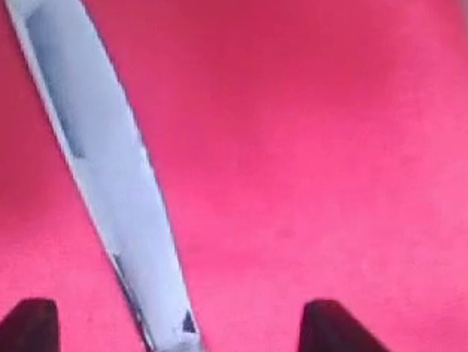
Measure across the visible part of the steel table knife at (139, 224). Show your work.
True span ≈ 1.4 cm
Endpoints: (101, 240), (166, 213)
Apparent span = √((166 - 101)² + (240 - 213)²) = 70 px
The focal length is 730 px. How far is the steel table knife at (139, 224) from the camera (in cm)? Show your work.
Depth = focal length · true span / apparent span = 730 · 1.4 / 70 = 14.6 cm
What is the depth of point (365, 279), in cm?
15.9
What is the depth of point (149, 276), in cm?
14.8
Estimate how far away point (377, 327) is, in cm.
15.8
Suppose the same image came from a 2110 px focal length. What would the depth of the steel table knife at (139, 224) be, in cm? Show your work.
Depth = focal length · true span / apparent span = 2110 · 1.4 / 70 = 42.2 cm
